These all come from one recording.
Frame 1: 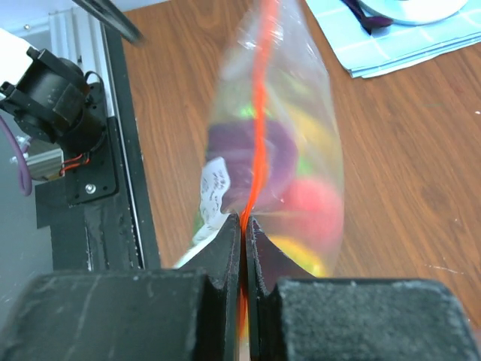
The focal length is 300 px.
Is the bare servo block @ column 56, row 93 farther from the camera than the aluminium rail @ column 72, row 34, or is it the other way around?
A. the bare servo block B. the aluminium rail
B.
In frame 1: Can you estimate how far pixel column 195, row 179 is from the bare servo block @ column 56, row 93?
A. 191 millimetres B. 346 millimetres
A.
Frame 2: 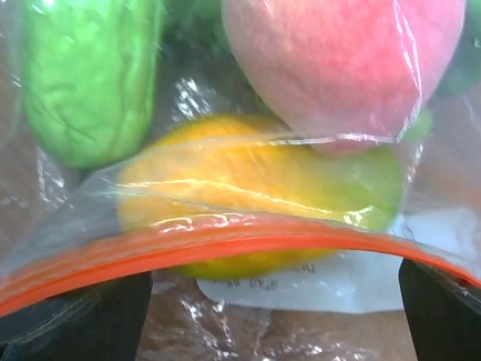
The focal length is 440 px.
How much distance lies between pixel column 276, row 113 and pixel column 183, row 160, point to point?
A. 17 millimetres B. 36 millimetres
B.
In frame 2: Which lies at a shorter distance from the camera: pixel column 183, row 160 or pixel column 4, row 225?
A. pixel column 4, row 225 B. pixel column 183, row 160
B.
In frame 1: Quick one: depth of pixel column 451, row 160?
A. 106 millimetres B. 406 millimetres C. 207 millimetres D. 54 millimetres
B.
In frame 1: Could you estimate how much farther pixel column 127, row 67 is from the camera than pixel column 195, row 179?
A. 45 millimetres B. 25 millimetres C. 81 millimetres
C.
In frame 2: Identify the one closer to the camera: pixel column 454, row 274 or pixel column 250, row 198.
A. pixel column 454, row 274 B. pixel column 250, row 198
A.
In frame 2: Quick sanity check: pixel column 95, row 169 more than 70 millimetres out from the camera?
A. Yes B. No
A.
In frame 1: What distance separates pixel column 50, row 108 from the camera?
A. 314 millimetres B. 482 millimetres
A.
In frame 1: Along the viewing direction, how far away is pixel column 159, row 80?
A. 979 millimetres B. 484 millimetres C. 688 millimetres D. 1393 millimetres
B.
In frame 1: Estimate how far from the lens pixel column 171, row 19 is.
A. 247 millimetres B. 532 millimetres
B.
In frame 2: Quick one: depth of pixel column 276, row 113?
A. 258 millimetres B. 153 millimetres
B.
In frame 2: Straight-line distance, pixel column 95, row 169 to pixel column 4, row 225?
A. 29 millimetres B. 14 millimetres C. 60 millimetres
C.
